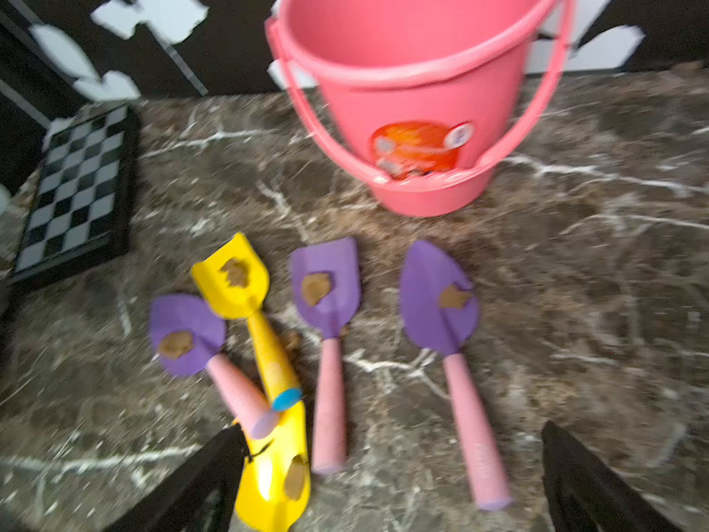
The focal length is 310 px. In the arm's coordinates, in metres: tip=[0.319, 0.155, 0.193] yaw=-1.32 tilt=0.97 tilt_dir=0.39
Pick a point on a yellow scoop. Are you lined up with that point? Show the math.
Yellow scoop: at (230, 277)
Where the gripper would land, going straight down: (436, 442)
Error right in the picture ≈ -0.221 m
Error up in the picture ≈ 0.153 m
Picture right, in the arm's axes = (cos(yaw), sin(yaw)) = (cos(-1.32), sin(-1.32)) = (0.248, -0.969)
Picture up, in the arm's axes = (-sin(yaw), cos(yaw)) = (0.969, 0.248)
Move = error right × picture right + error up × picture up = -0.221 × (0.248, -0.969) + 0.153 × (0.969, 0.248) = (0.093, 0.252) m
Target = tip + move = (0.319, 0.155) + (0.093, 0.252) = (0.412, 0.407) m
Length of the move = √(0.093² + 0.252²) = 0.269 m
Lined up (within 0.02 m)? 0.269 ≥ 0.02, so no
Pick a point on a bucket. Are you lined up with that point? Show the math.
Bucket: at (407, 123)
Where the gripper would land, going straight down: (436, 442)
Error right in the picture ≈ 0.002 m
Error up in the picture ≈ 0.189 m
Picture right, in the arm's axes = (cos(yaw), sin(yaw)) = (cos(-1.32), sin(-1.32)) = (0.248, -0.969)
Picture up, in the arm's axes = (-sin(yaw), cos(yaw)) = (0.969, 0.248)
Move = error right × picture right + error up × picture up = 0.002 × (0.248, -0.969) + 0.189 × (0.969, 0.248) = (0.184, 0.045) m
Target = tip + move = (0.319, 0.155) + (0.184, 0.045) = (0.503, 0.200) m
Length of the move = √(0.184² + 0.045²) = 0.189 m
Lined up (within 0.02 m)? 0.189 ≥ 0.02, so no
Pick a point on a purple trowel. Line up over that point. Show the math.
Purple trowel: at (325, 270)
Where the gripper would land, going straight down: (436, 442)
Error right in the picture ≈ -0.106 m
Error up in the picture ≈ 0.149 m
Picture right, in the arm's axes = (cos(yaw), sin(yaw)) = (cos(-1.32), sin(-1.32)) = (0.248, -0.969)
Picture up, in the arm's axes = (-sin(yaw), cos(yaw)) = (0.969, 0.248)
Move = error right × picture right + error up × picture up = -0.106 × (0.248, -0.969) + 0.149 × (0.969, 0.248) = (0.118, 0.140) m
Target = tip + move = (0.319, 0.155) + (0.118, 0.140) = (0.437, 0.295) m
Length of the move = √(0.118² + 0.140²) = 0.183 m
Lined up before the move (within 0.02 m)? 0.183 ≥ 0.02, so no
